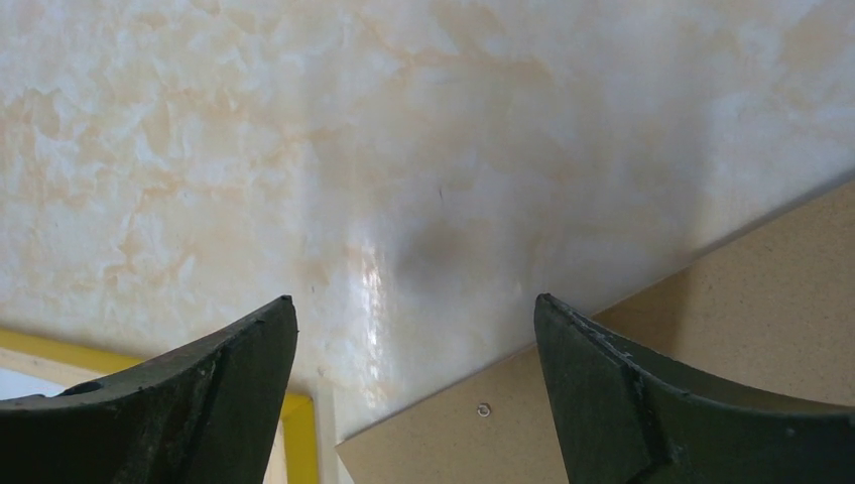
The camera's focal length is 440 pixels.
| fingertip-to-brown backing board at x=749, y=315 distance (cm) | 10.0 |
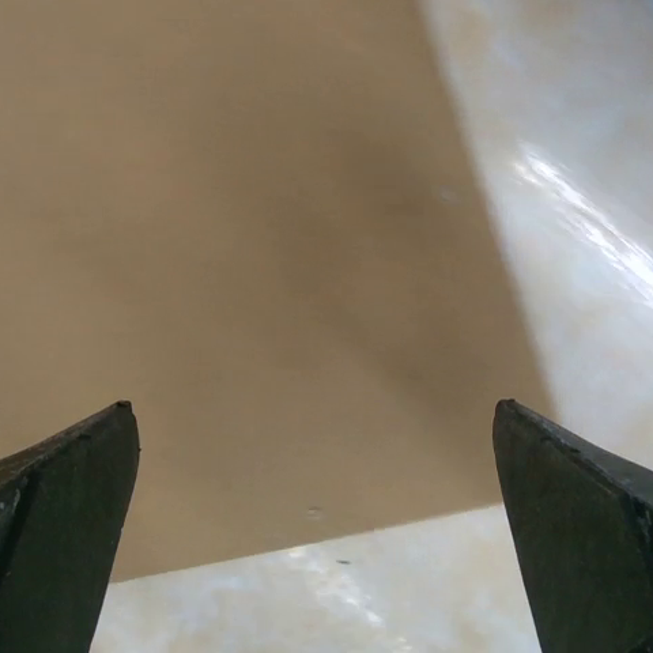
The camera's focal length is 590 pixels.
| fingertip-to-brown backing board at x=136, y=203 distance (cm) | 13.8 |
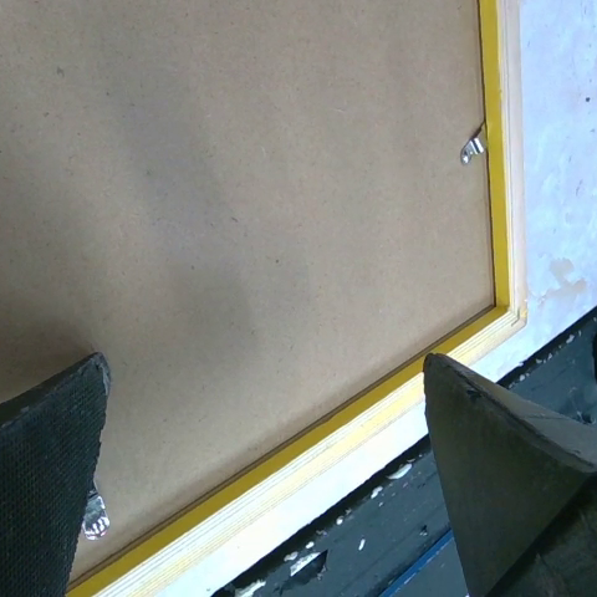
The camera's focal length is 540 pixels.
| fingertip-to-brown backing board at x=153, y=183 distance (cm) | 6.2 |
